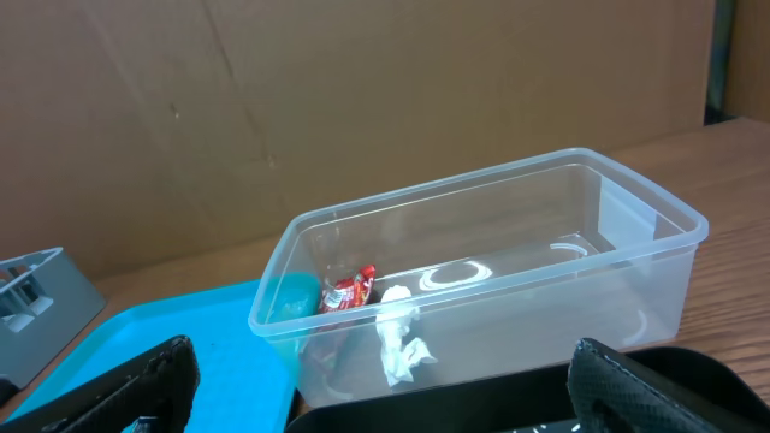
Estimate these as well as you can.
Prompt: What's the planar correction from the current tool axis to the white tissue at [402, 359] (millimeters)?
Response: 14 mm to the right; 145 mm down.

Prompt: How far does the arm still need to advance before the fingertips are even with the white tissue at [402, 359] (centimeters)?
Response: 14.6 cm.

